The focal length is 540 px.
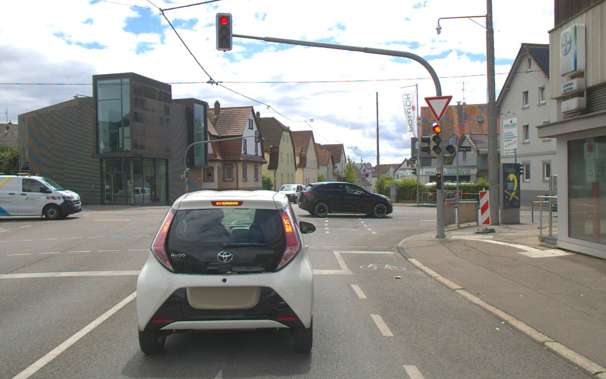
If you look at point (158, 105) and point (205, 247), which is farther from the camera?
point (158, 105)

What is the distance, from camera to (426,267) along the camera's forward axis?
33.9 feet

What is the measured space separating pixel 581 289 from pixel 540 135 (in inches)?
196

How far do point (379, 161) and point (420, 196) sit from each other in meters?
12.3

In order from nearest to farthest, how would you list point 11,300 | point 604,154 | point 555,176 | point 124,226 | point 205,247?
point 205,247 → point 11,300 → point 604,154 → point 555,176 → point 124,226

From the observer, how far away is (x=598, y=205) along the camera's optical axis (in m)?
10.3

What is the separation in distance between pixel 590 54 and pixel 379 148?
47728mm

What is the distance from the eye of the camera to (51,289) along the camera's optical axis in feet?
27.4

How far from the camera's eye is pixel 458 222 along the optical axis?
21104 millimetres

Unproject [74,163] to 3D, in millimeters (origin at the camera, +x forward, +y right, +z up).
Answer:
(43994, -18479, 2019)

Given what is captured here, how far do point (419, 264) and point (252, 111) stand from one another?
56.7 m

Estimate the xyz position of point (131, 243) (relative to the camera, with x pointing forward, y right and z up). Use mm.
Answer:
(15057, -4733, -1431)

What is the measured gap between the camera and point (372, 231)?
19.4 m

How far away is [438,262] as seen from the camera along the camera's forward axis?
35.6ft

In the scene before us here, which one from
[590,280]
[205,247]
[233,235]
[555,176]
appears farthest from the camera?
[555,176]

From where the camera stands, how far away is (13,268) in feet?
36.2

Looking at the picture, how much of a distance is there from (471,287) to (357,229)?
11883mm

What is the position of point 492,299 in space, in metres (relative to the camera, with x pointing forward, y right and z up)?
(7.58, 2.66, -1.46)

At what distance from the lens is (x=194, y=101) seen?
51.6m

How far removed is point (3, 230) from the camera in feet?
69.2

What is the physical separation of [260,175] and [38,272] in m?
58.6

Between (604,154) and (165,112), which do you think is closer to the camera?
(604,154)

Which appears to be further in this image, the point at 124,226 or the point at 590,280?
the point at 124,226
